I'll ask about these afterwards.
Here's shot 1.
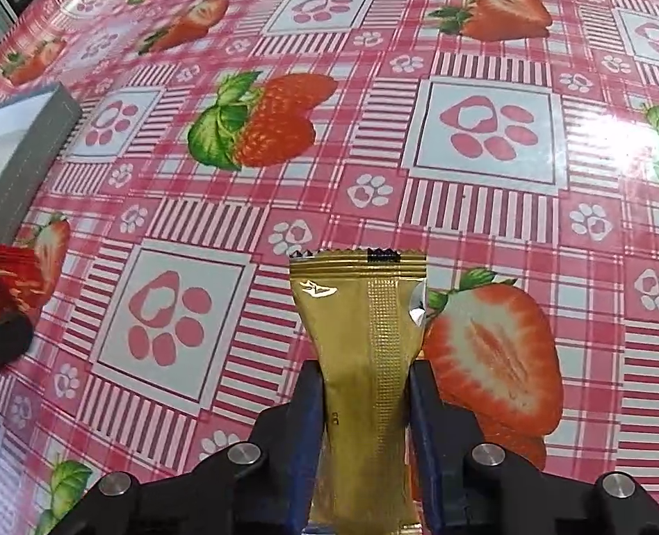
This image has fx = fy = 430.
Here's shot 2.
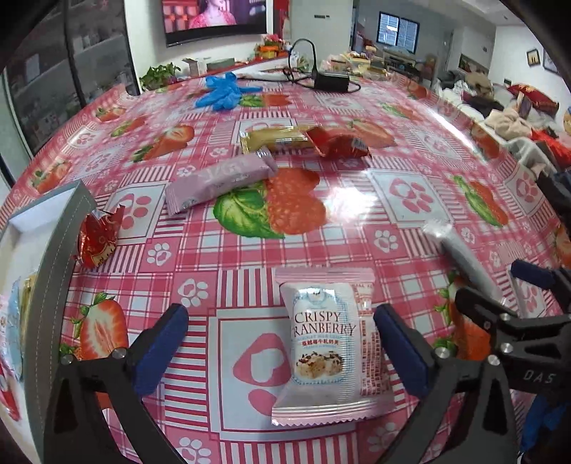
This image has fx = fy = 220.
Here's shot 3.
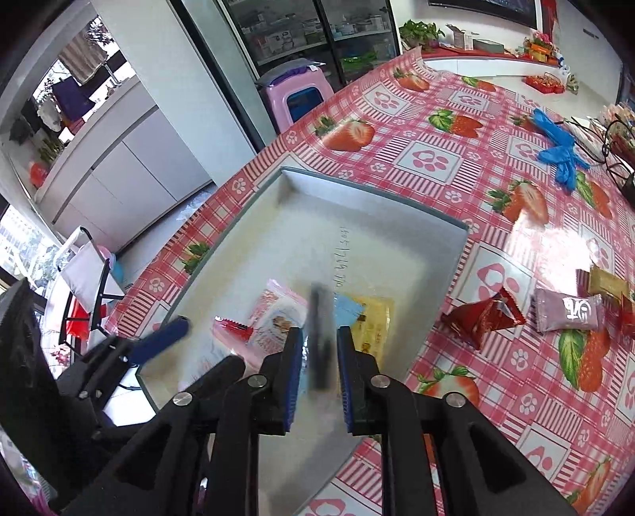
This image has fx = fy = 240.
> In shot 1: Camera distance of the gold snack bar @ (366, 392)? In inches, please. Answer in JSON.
{"result_in": 4.1}
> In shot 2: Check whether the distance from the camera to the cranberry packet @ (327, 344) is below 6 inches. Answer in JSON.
{"result": true}
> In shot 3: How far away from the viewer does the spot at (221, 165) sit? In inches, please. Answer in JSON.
{"result_in": 42.3}
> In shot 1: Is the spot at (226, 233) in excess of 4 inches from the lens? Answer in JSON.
{"result": true}
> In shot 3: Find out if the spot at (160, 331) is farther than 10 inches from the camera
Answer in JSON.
{"result": false}
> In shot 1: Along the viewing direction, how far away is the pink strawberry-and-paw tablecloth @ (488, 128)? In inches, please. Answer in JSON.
{"result_in": 7.3}
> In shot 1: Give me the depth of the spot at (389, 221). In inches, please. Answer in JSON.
{"result_in": 6.9}
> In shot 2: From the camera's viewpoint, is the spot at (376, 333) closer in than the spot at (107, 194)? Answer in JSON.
{"result": true}
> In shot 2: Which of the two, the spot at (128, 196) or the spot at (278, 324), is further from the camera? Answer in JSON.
{"result": "spot at (128, 196)"}
